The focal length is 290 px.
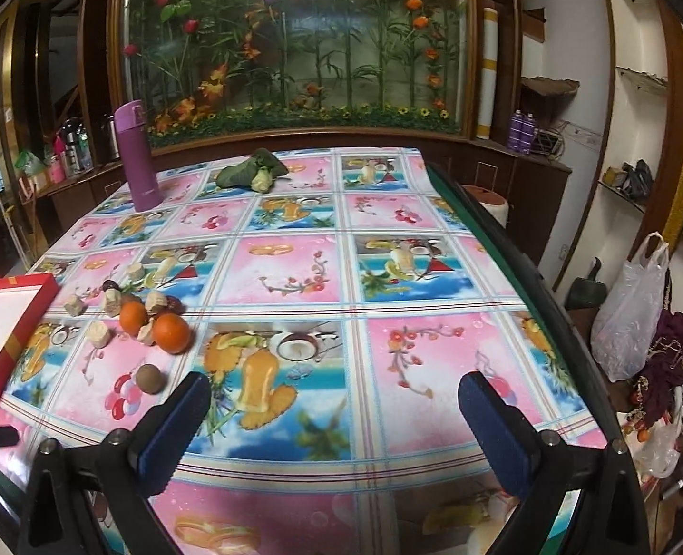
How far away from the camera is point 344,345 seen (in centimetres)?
23.2

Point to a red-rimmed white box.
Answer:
(0, 321)

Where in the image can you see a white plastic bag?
(632, 306)

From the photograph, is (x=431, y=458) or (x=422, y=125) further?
(x=422, y=125)

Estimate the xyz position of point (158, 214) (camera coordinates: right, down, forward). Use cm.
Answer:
(-33.8, -12.1, 45.9)

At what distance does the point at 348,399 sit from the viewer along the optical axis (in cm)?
19.0

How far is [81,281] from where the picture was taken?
298 millimetres

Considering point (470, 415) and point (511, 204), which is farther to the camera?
point (511, 204)

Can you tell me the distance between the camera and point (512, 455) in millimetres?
61

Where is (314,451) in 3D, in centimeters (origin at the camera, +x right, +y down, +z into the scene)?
(-1.6, 10.6, 15.7)

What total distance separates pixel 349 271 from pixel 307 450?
0.636 ft

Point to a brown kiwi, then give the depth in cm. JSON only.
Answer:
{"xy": [151, 379], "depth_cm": 17.7}

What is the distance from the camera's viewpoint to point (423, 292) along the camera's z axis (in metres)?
0.29

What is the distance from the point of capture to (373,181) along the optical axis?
54.8cm

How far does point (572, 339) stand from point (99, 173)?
6.064 feet

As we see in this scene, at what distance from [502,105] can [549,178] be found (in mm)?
442

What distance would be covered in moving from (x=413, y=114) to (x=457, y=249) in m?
1.17

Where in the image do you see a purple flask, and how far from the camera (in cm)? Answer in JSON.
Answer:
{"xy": [140, 154], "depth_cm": 42.1}

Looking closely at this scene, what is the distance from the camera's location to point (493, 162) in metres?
1.21

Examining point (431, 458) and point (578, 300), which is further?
point (578, 300)

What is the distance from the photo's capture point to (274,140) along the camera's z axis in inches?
47.67
